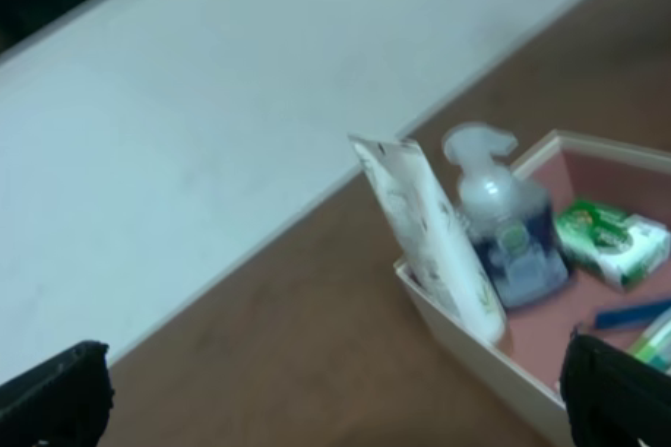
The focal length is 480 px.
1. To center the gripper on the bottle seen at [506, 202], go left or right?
right
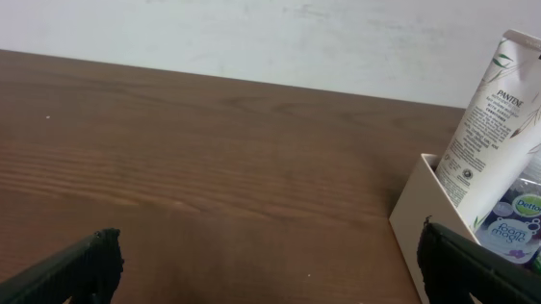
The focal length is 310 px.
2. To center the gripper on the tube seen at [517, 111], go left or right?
right
